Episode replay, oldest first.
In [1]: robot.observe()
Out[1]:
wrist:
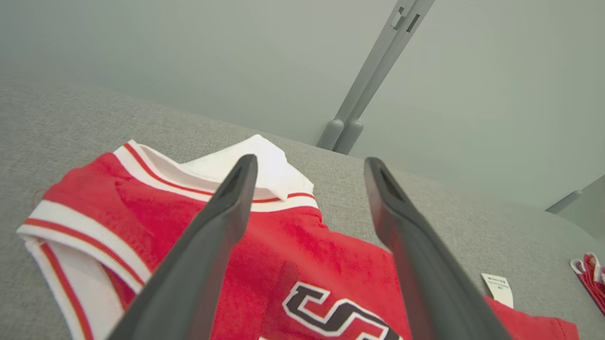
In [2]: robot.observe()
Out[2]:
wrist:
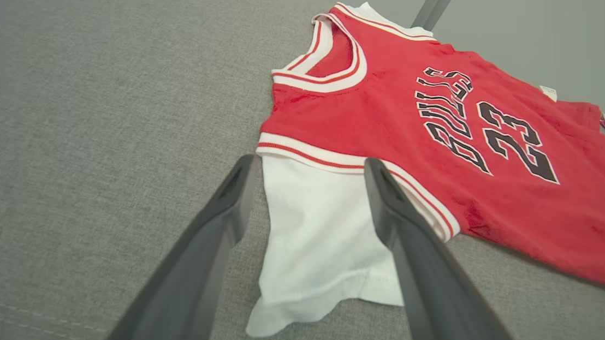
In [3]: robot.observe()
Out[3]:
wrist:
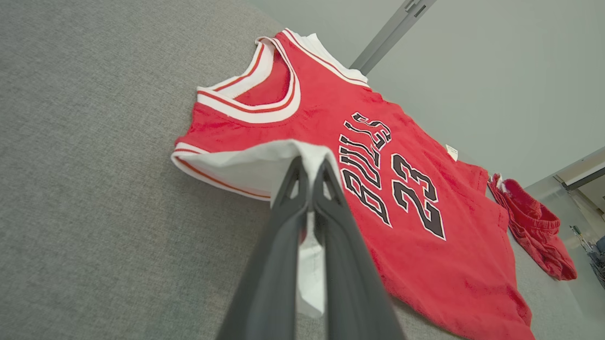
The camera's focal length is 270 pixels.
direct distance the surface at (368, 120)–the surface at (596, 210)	4.785m
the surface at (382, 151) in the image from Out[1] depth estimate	0.750m
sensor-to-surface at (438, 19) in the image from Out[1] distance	0.486m
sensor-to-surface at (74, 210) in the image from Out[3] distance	0.136m
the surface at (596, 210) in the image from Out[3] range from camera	3.289m
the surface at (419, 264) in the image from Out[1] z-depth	0.068m
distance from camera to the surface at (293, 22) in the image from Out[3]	0.675m
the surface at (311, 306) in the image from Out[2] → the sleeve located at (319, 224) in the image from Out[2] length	0.042m
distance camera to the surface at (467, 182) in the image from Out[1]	0.888m
